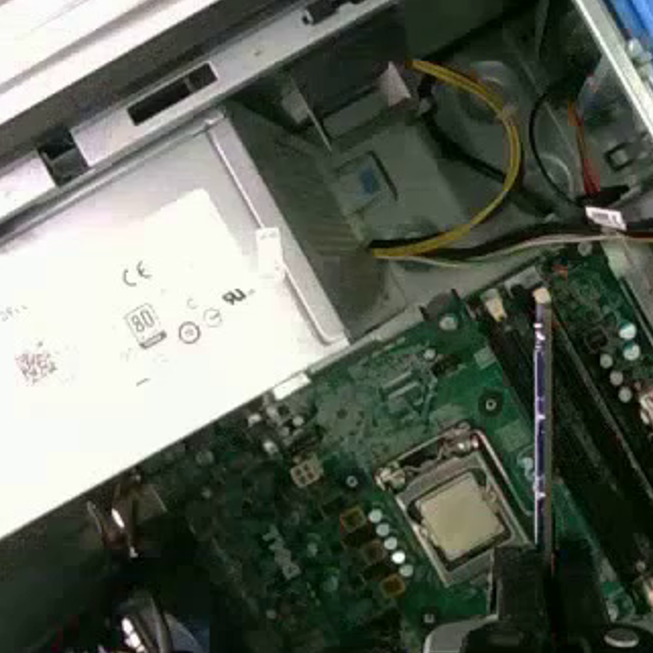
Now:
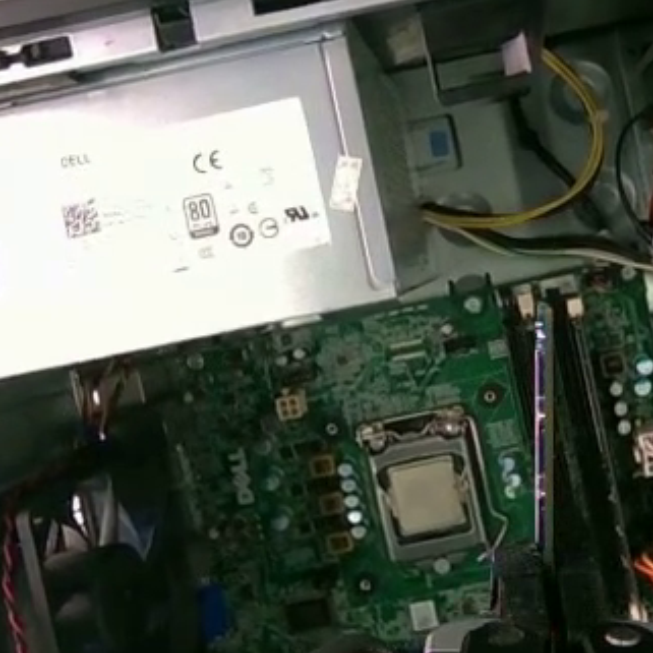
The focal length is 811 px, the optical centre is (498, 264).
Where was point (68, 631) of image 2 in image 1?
out of view
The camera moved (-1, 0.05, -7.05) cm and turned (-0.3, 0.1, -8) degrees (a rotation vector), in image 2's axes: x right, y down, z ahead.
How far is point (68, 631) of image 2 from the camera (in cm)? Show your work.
In image 1: out of view, so can't triangulate
Estimated depth ≈ 24.9 cm
